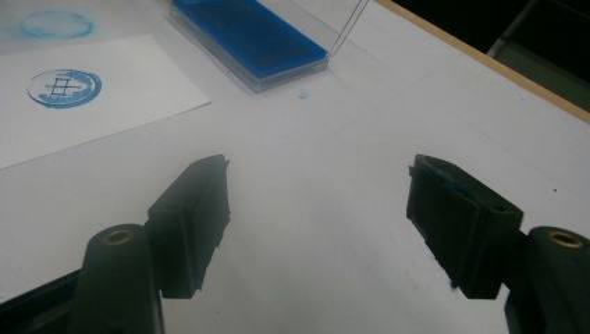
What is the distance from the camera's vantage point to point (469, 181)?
0.262 ft

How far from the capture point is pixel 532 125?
0.312 metres

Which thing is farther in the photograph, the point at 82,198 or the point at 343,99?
the point at 343,99

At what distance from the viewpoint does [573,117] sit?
0.345 m

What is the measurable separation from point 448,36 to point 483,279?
51.0 cm

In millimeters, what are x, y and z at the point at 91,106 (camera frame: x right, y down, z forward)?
(-135, -40, 199)

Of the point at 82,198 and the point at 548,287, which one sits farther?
the point at 82,198

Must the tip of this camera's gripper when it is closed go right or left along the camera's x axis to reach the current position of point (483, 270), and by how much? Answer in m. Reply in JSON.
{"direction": "right", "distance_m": 0.035}

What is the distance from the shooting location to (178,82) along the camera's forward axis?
0.767 feet

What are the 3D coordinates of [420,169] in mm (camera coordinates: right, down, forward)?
(38, 1, 91)

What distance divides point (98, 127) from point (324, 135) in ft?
0.503

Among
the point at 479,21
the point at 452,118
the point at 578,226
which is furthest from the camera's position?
the point at 479,21

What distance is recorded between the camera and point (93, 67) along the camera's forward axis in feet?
0.735

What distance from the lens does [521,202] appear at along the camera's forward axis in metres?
0.232

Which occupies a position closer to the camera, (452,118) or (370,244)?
(370,244)

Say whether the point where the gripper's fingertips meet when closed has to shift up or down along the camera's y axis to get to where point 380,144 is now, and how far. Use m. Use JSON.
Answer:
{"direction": "up", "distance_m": 0.024}

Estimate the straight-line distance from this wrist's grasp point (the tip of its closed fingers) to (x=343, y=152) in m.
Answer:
0.117

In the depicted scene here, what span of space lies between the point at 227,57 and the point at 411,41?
253 mm

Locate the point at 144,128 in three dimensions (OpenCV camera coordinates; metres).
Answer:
(-0.098, -0.025, 0.197)

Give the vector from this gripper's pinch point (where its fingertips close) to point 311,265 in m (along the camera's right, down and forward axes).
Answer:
(0.000, 0.046, 0.050)

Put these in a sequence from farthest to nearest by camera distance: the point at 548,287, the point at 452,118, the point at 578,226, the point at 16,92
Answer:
the point at 452,118 > the point at 578,226 > the point at 16,92 > the point at 548,287

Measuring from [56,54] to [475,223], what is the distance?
285 millimetres

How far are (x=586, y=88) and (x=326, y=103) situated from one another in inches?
66.09

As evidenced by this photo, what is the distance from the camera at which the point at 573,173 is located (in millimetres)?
273

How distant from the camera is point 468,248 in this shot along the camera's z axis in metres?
0.072

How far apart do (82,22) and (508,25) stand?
1686mm

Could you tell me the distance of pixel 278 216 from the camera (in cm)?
17.8
